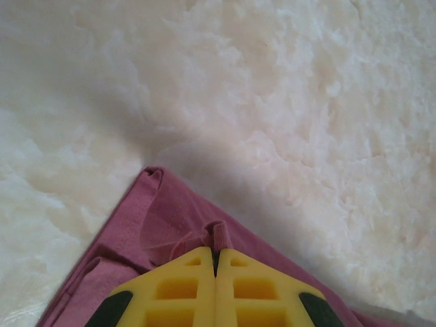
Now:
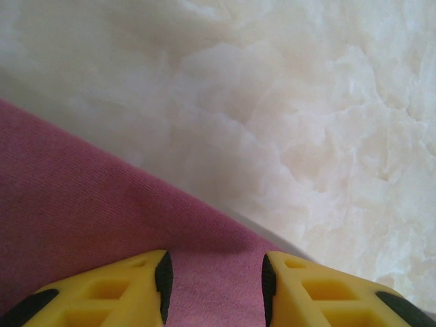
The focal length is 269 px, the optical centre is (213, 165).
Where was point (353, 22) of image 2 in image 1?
[256, 118]
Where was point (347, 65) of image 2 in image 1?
[254, 141]
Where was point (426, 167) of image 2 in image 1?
[323, 196]
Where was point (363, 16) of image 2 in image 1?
[263, 114]
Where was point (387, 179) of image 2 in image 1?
[291, 204]
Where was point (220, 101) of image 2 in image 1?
[178, 170]
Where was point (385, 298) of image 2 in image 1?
on the gripper
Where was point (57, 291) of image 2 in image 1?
on the gripper
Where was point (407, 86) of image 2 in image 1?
[300, 147]
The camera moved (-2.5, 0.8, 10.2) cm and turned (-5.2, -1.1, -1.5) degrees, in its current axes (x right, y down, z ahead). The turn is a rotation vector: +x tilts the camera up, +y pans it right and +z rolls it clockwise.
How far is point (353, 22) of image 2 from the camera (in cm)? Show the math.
Same point in image 1: (256, 118)
Lens distortion: small
Corrected for the turn = (256, 118) rotated by (5.2, 1.1, 1.5) degrees = (264, 93)
Parallax in x = 264 - 353 = -89 px
Pixels from centre = 264 - 213 = 51 px
Depth = (focal length * move right - pixels from centre * move ahead) / parallax = (269 * (-2.5) - 51 * 10.2) / (-89) = (-672.5 - 520.2) / (-89) = -1192.7 / (-89) = 13.4 cm
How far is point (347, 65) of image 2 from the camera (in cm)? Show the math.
Same point in image 1: (254, 141)
Lens distortion: small
Corrected for the turn = (254, 141) rotated by (5.2, 1.1, 1.5) degrees = (261, 117)
Parallax in x = 261 - 347 = -86 px
Pixels from centre = 261 - 213 = 48 px
Depth = (focal length * move right - pixels from centre * move ahead) / parallax = (269 * (-2.5) - 48 * 10.2) / (-86) = (-672.5 - 489.6) / (-86) = -1162.1 / (-86) = 13.5 cm
